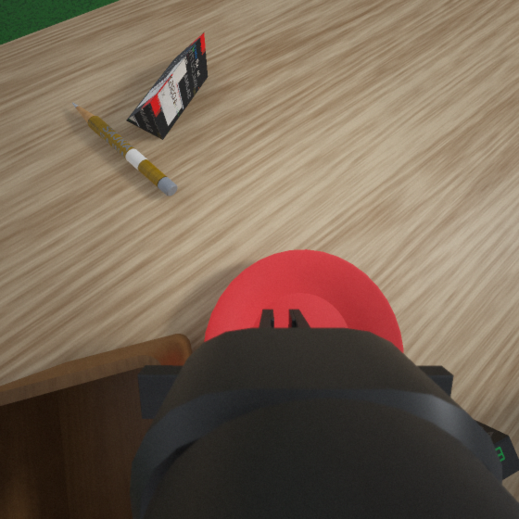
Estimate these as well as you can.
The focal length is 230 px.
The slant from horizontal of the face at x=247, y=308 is 28 deg.
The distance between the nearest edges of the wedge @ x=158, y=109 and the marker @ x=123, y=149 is 17 mm.
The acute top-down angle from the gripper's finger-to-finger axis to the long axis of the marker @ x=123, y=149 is 41 deg.
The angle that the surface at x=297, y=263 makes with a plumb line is 60 deg.
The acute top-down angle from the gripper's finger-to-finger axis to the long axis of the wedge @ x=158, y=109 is 64 deg.
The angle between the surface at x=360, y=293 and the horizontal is 30 deg.
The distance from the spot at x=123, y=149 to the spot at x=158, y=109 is 44 mm.
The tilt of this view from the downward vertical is 13 deg.
